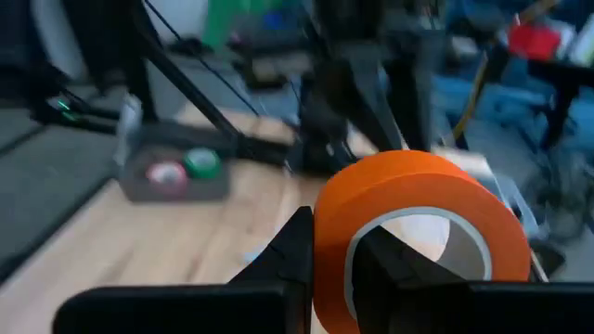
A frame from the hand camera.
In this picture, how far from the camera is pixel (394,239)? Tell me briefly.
Looks like 0.08 m.
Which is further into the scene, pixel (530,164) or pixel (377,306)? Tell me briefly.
That's pixel (530,164).
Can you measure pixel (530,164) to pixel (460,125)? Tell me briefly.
Estimated: 0.60 m.
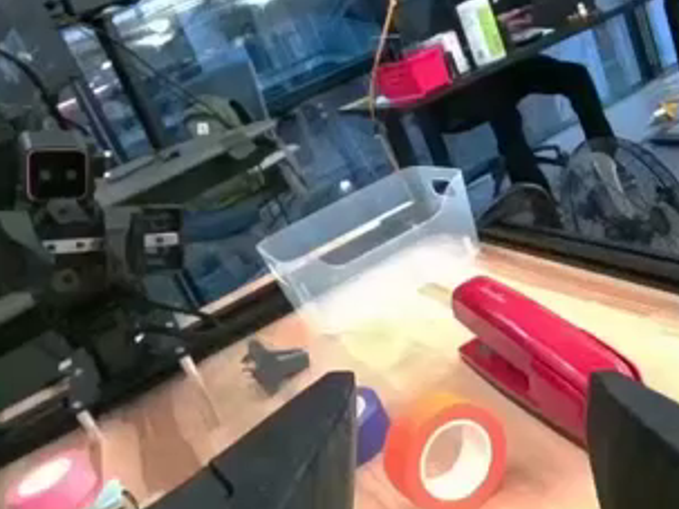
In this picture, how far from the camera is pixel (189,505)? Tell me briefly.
Looks like 0.07 m.
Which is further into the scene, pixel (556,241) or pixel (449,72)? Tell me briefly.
That's pixel (449,72).
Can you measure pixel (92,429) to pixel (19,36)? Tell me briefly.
Estimated: 0.90 m.
